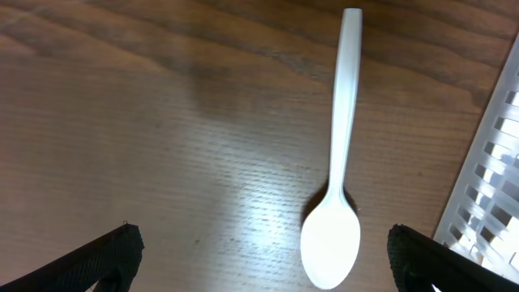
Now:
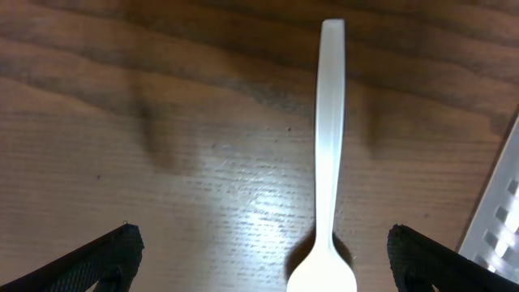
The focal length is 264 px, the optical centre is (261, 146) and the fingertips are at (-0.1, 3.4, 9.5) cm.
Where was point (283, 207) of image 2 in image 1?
[303, 160]
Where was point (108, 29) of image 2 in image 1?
[183, 7]
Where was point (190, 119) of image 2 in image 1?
[236, 81]
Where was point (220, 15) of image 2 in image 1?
[269, 0]
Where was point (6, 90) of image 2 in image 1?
[99, 50]
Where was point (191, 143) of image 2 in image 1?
[234, 101]
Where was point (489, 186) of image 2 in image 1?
[470, 151]
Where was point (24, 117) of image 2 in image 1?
[109, 72]
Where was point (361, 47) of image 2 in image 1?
[371, 30]
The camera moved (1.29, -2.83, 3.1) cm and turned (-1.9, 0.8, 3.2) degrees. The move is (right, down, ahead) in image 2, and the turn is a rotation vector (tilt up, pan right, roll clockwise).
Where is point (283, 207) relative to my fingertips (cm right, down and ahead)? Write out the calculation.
Same point in image 1: (303, 160)
Lens distortion: small
Without the rotation = (303, 160) rotated by (1.9, -0.8, -3.2) degrees = (300, 149)
Parallax in y = 149 - 207 = -58 px
Pixels from centre = 149 - 146 = 3 px
Depth = (focal length · move down - pixels from centre · move ahead) / parallax = (264 · (-2.83) - 3 · 3.1) / (-58) = (-747.12 - 9.3) / (-58) = -756.42 / (-58) = 13.0 cm
Right of the camera = (x - centre x) · depth / focal length = (283 - 261) · 13.0 / 264 = 1.1 cm
Down from the camera = (y - centre y) · depth / focal length = (207 - 146) · 13.0 / 264 = 3.0 cm
From the fingertips = (right, down, depth) - fingertips = (1.1, 3.0, 13.0) - (-0.1, 3.4, 9.5) = (1.2, -0.4, 3.5) cm
Between the fingers? no
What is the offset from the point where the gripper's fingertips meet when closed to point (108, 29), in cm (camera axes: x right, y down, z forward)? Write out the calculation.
Same point in image 1: (183, 7)
Lens distortion: small
Without the rotation = (183, 7) rotated by (1.9, -0.8, -3.2) degrees = (169, 0)
Parallax in x = 169 - 108 = 61 px
Pixels from centre = 169 - 261 = -92 px
Depth = (focal length · move right - pixels from centre · move ahead) / parallax = (264 · 1.29 - (-92) · 3.1) / 61 = (340.56 - (-285.2)) / 61 = 625.76 / 61 = 10.3 cm
Right of the camera = (x - centre x) · depth / focal length = (108 - 261) · 10.3 / 264 = -6.0 cm
Down from the camera = (y - centre y) · depth / focal length = (29 - 146) · 10.3 / 264 = -4.6 cm
From the fingertips = (right, down, depth) - fingertips = (-6.0, -4.6, 10.3) - (-0.1, 3.4, 9.5) = (-5.9, -8.0, 0.8) cm
Between the fingers? no
